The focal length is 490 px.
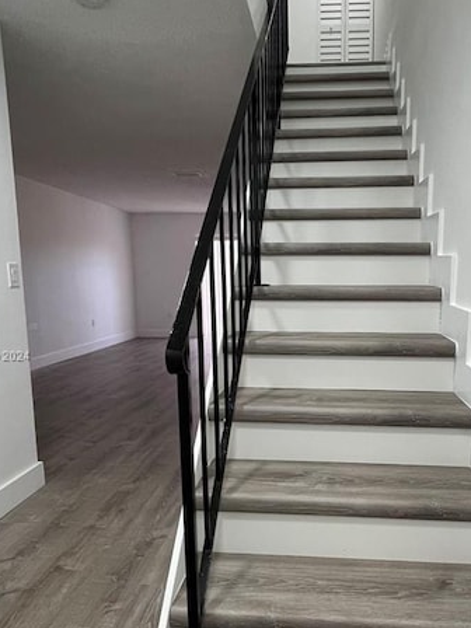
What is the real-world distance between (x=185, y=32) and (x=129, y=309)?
23.5 ft

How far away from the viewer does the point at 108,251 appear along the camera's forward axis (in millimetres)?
8604

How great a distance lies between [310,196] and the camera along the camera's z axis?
2.68 metres

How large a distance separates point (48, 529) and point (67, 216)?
18.7 feet

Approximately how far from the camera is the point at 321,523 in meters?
1.37

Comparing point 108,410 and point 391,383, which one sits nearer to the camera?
point 391,383

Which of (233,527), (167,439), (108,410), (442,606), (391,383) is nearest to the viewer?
(442,606)

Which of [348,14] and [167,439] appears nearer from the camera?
[167,439]

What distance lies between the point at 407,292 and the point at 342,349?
45 cm

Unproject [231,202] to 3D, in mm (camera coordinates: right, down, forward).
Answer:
(1, -376, 1772)

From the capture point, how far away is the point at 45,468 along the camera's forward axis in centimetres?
306

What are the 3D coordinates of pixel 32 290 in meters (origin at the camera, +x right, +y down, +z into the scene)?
(-2.39, -0.23, 6.35)

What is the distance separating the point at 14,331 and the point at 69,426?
1.50 metres

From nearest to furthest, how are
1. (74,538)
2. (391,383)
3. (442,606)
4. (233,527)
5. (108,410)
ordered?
(442,606), (233,527), (391,383), (74,538), (108,410)

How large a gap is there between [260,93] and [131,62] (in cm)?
86

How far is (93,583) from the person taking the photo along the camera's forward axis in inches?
73.8

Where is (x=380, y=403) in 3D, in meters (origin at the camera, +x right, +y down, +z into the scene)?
(0.53, 0.33, 1.70)

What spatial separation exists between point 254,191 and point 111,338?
6.69 m

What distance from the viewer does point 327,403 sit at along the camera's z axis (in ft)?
5.62

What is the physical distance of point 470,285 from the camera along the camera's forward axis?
1.66 m

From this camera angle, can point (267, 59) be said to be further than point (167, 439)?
No

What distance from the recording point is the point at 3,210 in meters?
2.66

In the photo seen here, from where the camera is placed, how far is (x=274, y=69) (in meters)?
3.21
